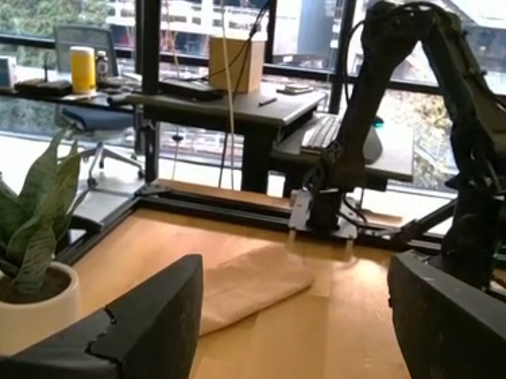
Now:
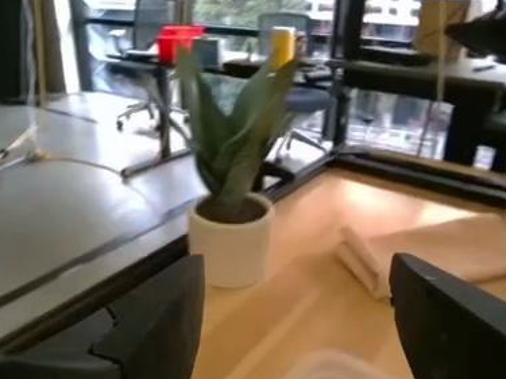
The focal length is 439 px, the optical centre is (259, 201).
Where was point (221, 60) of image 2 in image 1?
[13, 80]
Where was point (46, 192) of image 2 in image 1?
out of view
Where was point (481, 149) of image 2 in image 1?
[270, 173]
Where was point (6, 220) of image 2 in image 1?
out of view
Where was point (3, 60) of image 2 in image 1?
out of view
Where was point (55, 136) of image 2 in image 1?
out of view
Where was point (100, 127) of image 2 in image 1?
out of view
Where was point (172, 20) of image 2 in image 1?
out of view
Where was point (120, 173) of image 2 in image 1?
out of view
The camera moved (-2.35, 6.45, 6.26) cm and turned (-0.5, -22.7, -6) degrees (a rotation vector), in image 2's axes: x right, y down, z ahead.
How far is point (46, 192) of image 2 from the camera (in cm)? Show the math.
In image 1: out of view, so can't triangulate
Estimated depth ≈ 263.2 cm
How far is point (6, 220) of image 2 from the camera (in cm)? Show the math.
In image 1: out of view, so can't triangulate
Estimated depth ≈ 232.3 cm
